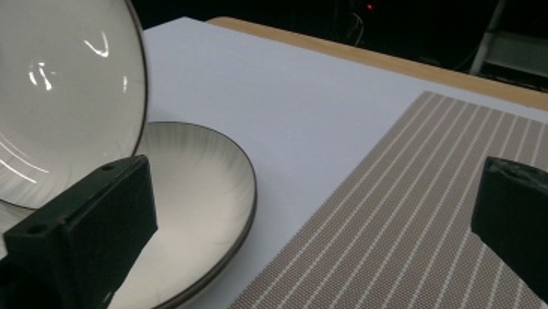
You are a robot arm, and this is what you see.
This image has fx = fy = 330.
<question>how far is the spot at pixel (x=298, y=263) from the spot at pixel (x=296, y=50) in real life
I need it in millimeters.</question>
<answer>376</answer>
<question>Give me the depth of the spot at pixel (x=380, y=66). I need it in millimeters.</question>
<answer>482</answer>
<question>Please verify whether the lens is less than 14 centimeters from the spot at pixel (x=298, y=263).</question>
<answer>nope</answer>
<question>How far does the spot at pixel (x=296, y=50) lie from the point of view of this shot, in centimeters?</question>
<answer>51</answer>
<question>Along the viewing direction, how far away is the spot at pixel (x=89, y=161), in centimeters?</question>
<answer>23</answer>
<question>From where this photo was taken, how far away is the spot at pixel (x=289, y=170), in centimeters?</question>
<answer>29</answer>
